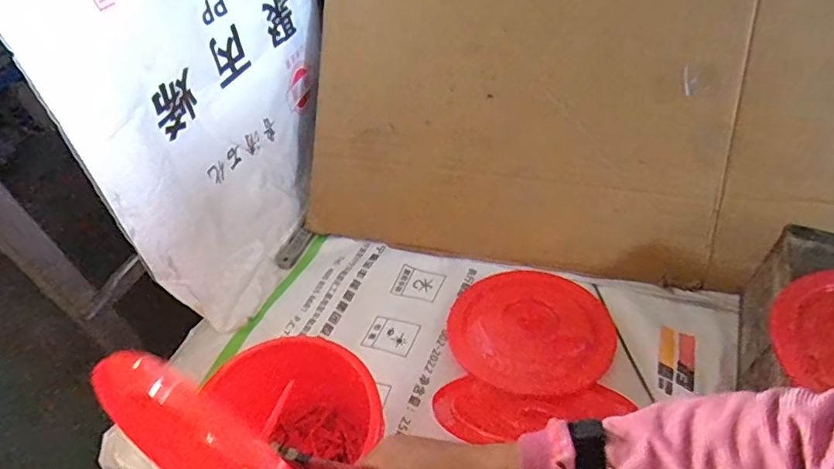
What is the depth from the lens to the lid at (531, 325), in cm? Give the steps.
Opposite edges: (447, 335), (618, 335)
Actual size parallel to the image plane ≈ 27.1 cm
Size in the image = 618 − 447 = 171 px
Focal length ≈ 530 px
Distance from the camera = focal length × actual size ÷ size in the image = 530 × 27.1 ÷ 171 = 84.0 cm
